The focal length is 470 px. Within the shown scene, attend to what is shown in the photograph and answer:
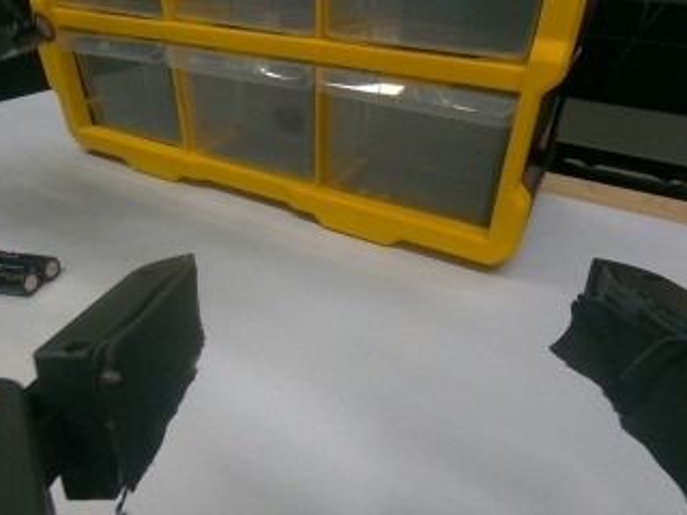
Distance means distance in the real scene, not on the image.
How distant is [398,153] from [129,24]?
21.6 cm

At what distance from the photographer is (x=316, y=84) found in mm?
279

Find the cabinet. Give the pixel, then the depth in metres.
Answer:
(316, 211), 0.321 metres

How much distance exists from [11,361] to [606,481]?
261 mm

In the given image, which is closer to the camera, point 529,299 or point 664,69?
point 529,299

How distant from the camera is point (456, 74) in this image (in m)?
0.241

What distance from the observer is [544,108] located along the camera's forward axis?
247mm

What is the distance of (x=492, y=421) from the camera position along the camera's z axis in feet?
0.649

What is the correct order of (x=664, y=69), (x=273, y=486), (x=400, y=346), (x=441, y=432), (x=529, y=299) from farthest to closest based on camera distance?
(x=664, y=69)
(x=529, y=299)
(x=400, y=346)
(x=441, y=432)
(x=273, y=486)

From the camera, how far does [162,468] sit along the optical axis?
0.176 meters

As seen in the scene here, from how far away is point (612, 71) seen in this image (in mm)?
1544

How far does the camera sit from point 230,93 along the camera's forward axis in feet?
1.065

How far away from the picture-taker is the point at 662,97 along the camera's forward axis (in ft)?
4.898

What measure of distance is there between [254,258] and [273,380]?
0.100 m

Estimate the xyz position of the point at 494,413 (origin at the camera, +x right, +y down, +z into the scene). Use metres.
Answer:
(0.065, 0.067, 0.201)

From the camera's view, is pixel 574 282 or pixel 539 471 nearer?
pixel 539 471

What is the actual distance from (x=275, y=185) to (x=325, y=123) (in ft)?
0.199

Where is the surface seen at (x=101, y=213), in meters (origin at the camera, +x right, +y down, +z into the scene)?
(-0.174, -0.032, 0.334)
